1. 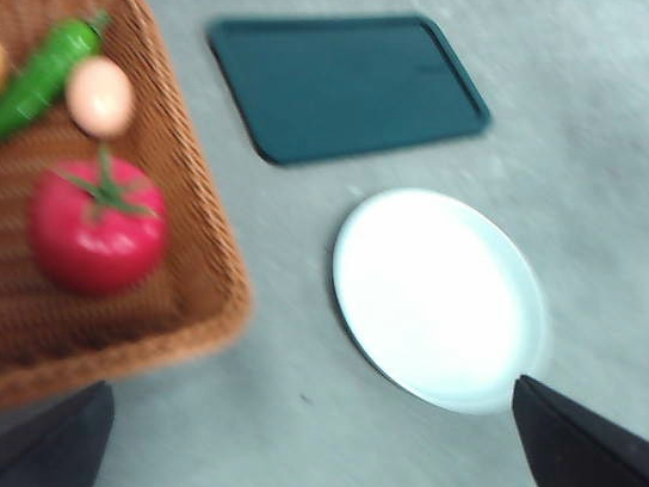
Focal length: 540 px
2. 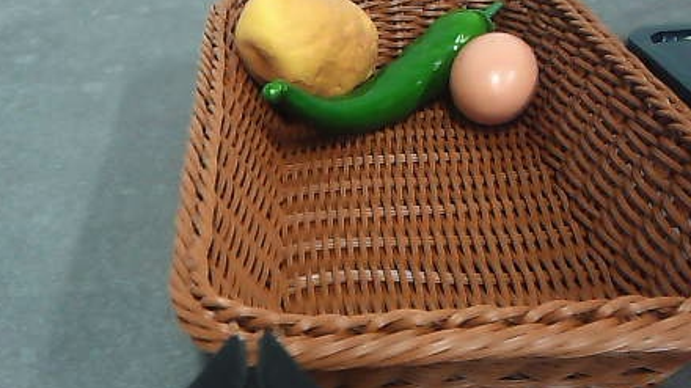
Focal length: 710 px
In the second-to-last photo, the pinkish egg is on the left.
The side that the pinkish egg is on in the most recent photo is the right.
